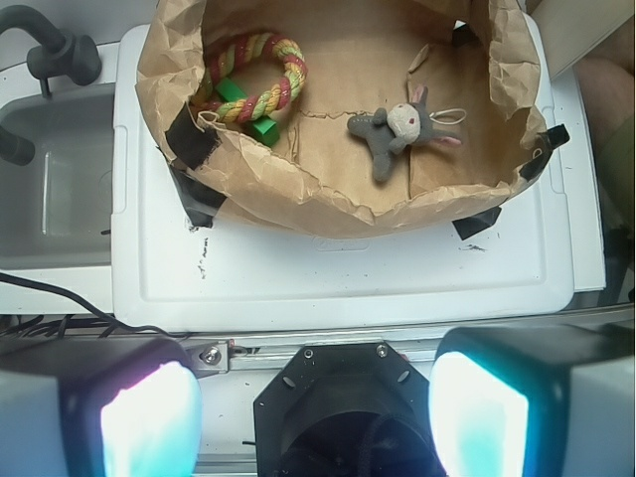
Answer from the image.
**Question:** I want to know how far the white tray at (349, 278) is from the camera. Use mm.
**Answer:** 279

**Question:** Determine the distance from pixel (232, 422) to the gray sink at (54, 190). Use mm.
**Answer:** 270

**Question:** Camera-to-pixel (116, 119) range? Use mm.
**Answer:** 296

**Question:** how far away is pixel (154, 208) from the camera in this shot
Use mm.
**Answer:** 289

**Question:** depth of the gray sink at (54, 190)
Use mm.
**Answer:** 298

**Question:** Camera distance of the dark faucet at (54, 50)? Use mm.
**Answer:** 268

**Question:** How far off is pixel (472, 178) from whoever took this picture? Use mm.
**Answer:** 280

